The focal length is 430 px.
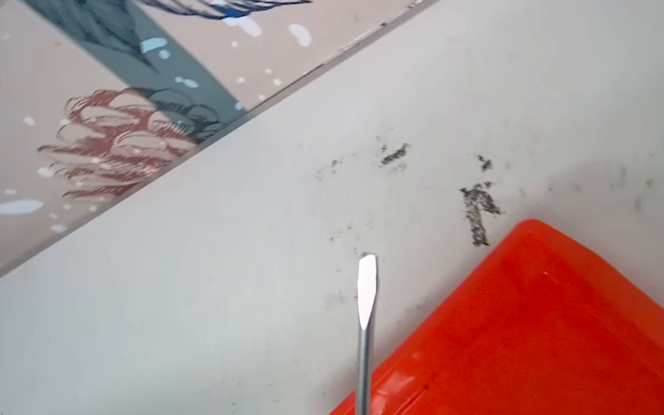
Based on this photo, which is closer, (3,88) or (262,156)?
(262,156)

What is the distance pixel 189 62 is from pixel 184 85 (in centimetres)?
3.2

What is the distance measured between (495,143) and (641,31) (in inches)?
4.76

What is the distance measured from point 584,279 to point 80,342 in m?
0.52

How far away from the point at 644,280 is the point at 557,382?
7.2 cm

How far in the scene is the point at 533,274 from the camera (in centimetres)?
24.2

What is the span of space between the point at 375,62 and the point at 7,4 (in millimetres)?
359

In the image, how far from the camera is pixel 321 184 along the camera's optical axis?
1.308 ft

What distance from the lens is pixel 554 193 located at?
0.900ft

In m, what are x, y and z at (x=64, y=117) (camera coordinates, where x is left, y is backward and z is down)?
(0.319, -0.542, -0.102)

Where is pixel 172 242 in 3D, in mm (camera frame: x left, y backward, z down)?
(173, -489, 36)

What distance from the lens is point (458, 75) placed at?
360 millimetres

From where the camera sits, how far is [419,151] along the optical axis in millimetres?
350

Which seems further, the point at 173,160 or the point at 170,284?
the point at 173,160

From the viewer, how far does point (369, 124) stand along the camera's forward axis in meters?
0.39

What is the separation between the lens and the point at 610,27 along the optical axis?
299 millimetres

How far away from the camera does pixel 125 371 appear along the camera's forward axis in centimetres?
44.4

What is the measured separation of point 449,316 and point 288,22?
1.191 feet

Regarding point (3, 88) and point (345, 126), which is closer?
point (345, 126)

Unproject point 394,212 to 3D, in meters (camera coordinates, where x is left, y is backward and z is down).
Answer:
(-0.051, -0.340, 0.004)

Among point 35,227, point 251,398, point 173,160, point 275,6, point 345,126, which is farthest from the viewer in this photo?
point 35,227

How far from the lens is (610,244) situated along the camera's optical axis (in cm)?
24.3

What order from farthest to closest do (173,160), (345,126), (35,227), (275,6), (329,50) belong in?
1. (35,227)
2. (173,160)
3. (329,50)
4. (275,6)
5. (345,126)
